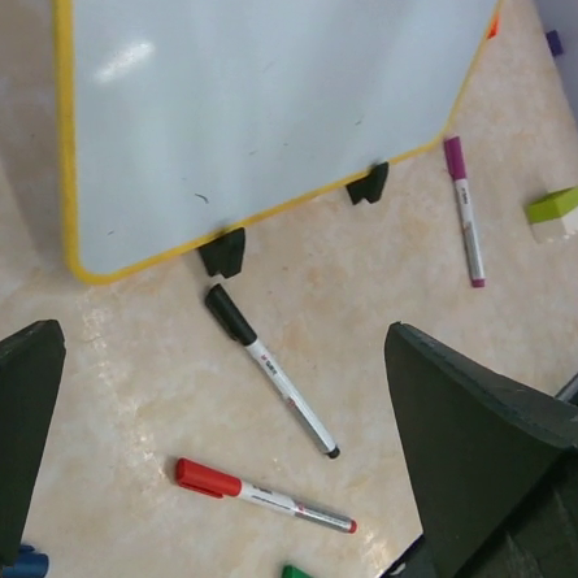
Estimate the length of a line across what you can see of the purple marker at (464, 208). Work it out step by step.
Physical size: about 13.9 cm
Edge pixels: (450, 138), (480, 286)
Size in pixels = sqrt((480 - 450)^2 + (286 - 138)^2) = 151 px
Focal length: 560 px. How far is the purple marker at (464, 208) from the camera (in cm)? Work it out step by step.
Depth = focal length * physical size / size in pixels = 560 * 13.9 / 151 = 51.5 cm
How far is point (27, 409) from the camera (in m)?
0.12
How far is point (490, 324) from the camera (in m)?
0.51
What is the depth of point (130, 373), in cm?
30.8
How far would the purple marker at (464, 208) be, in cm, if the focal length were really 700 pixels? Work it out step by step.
Depth = focal length * physical size / size in pixels = 700 * 13.9 / 151 = 64.4 cm
